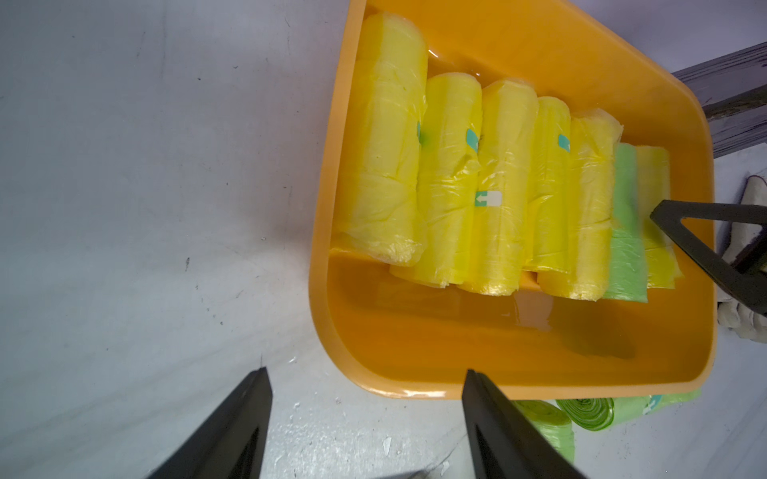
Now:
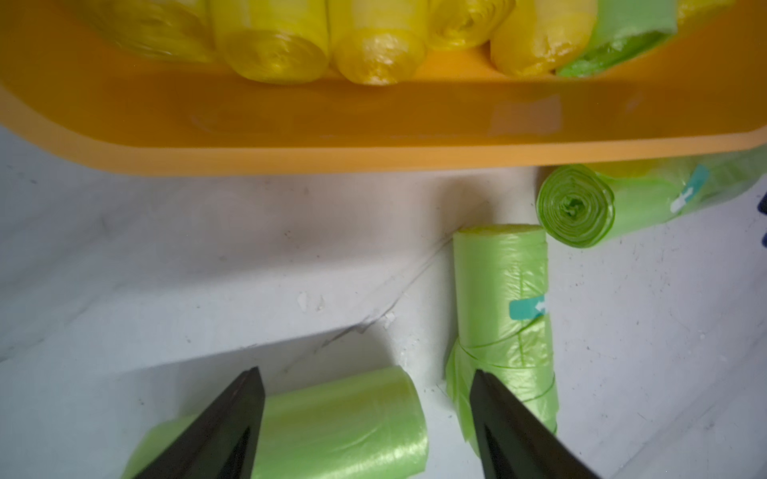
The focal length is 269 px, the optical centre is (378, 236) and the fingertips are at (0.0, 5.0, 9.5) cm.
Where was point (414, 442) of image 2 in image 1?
out of view
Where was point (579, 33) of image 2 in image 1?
[597, 295]
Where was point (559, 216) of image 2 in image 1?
[575, 404]
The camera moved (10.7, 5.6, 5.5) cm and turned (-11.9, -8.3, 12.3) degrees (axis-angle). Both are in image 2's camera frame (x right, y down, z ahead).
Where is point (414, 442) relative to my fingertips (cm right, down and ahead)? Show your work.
Same point in image 1: out of view, so can't triangulate
Depth by eye ≈ 12.9 cm
Right of the camera ≈ 1.7 cm
Down from the camera ≈ 9.3 cm
Offset = (right, down, depth) − fingertips = (1.7, 9.3, 12.9) − (0.0, 5.0, 9.5) = (1.7, 4.3, 3.4) cm
Between the fingers? no
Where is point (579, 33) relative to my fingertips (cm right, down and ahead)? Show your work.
Same point in image 1: (597, 295)
Lens distortion: small, but non-square pixels can throw off triangulation
Depth by eye ≈ 13.5 cm
Right of the camera ≈ 10.2 cm
Down from the camera ≈ -9.6 cm
Offset = (right, down, depth) − fingertips = (10.2, -9.6, 13.5) − (0.0, 5.0, 9.5) = (10.2, -14.6, 4.0) cm
Between the fingers? no
